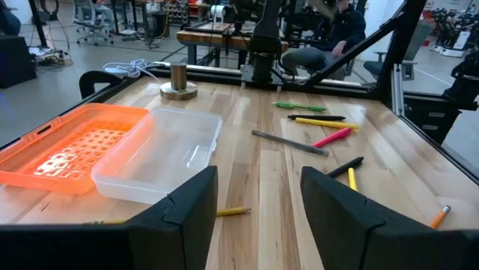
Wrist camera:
Facing the camera, which way do I nudge the orange pencil at <436, 222> so it gets nearer the black pen at <355, 163>, my right or left? -> right
On a centred gripper, which side is a bumper pad against the black pen at <355, 163> least needed, left or right? -> left
In OpenGL-style texture coordinates with v = 0 at the bottom of the image, which has the greater v, the black pen at <355, 163> or the orange pencil at <436, 222>? -> the black pen
